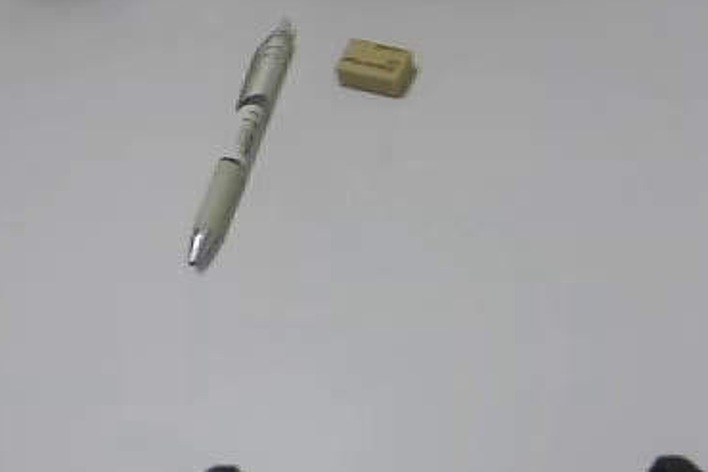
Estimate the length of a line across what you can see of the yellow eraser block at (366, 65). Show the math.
True span ≈ 3.5 cm
Edges: (338, 59), (411, 76)
Apparent span = √((411 - 338)² + (76 - 59)²) = 75 px
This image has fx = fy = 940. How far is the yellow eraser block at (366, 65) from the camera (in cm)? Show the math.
Depth = focal length × true span / apparent span = 940 × 3.5 / 75 = 43.9 cm
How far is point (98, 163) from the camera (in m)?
0.430
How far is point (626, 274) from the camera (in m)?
0.381
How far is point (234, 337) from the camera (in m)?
0.379
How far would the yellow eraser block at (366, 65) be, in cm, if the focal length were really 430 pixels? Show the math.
Depth = focal length × true span / apparent span = 430 × 3.5 / 75 = 20.1 cm
